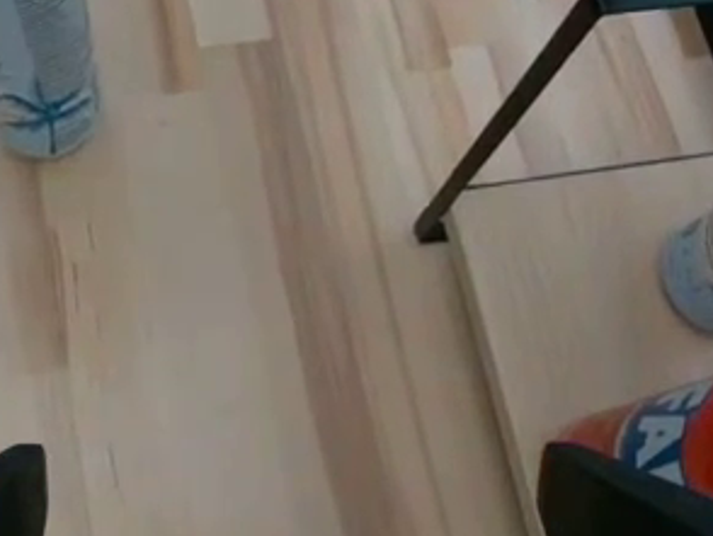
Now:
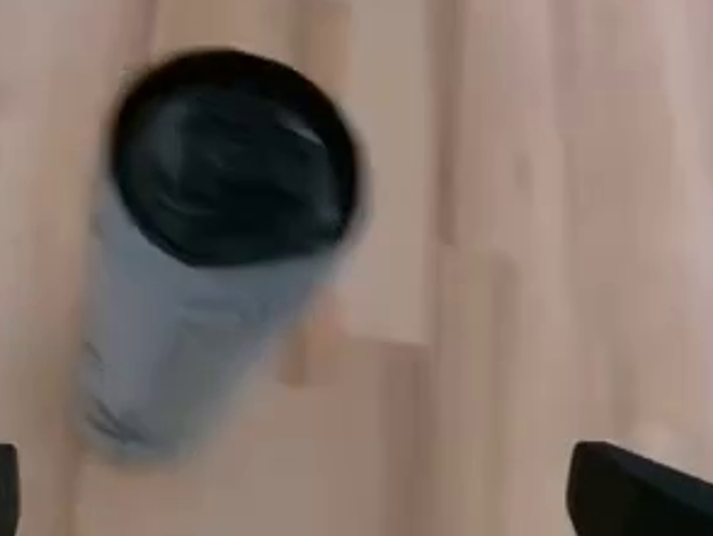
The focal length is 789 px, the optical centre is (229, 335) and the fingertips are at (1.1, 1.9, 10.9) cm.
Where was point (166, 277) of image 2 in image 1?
out of view
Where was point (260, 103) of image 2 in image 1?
out of view
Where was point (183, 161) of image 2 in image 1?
out of view
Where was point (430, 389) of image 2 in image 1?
[279, 66]
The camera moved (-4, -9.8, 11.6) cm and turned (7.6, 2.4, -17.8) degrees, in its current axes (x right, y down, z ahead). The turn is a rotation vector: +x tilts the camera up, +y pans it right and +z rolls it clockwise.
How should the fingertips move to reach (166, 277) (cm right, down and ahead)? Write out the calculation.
Match in image 1: out of view, so can't triangulate
Estimated depth ≈ 15.7 cm
Right of the camera = (x - centre x) · depth / focal length = (166 - 229) · 15.7 / 789 = -1.3 cm
Down from the camera = (y - centre y) · depth / focal length = (277 - 335) · 15.7 / 789 = -1.2 cm
Offset = (right, down, depth) - fingertips = (-1.3, -1.2, 15.7) - (1.1, 1.9, 10.9) = (-2.4, -3.1, 4.8) cm
If I closed now, would that point be between the fingertips? no
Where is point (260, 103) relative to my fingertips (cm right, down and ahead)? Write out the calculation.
Match in image 1: out of view, so can't triangulate
Estimated depth ≈ 16.7 cm
Right of the camera = (x - centre x) · depth / focal length = (260 - 229) · 16.7 / 789 = 0.7 cm
Down from the camera = (y - centre y) · depth / focal length = (103 - 335) · 16.7 / 789 = -4.9 cm
Offset = (right, down, depth) - fingertips = (0.7, -4.9, 16.7) - (1.1, 1.9, 10.9) = (-0.4, -6.8, 5.8) cm
If I closed now, would that point be between the fingertips? no
